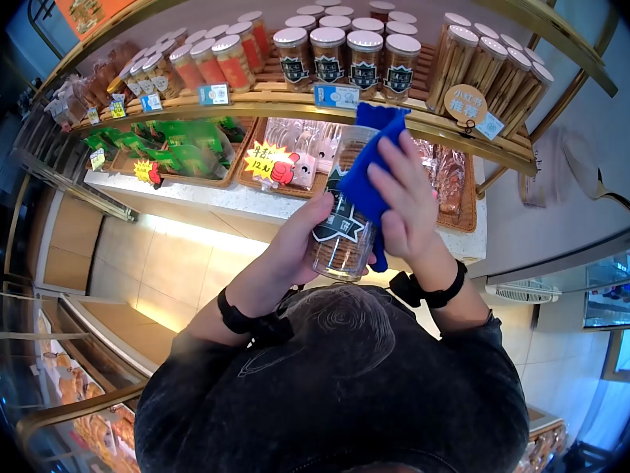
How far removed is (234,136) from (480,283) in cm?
128.4

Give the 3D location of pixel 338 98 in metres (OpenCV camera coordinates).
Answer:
(0.046, -0.276, 0.428)

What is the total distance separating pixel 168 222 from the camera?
1.918 meters

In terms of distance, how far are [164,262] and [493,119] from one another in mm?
1997

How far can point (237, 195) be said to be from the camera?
2.795ft

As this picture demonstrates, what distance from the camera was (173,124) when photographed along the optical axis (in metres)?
0.721

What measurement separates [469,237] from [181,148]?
3.403 ft

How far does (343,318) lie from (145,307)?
195.1 cm

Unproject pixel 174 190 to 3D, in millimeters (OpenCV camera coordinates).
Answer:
(-590, -191, 883)

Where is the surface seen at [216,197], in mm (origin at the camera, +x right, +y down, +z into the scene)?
(-368, -146, 852)

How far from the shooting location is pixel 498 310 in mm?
1015

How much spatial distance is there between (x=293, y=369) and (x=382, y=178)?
0.208m

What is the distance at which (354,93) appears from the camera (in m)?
0.411

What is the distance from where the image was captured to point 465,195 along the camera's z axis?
0.698 metres

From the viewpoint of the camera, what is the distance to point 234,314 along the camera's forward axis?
284 mm

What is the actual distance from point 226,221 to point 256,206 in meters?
0.330

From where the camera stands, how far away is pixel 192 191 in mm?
902

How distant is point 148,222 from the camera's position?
177.6 centimetres
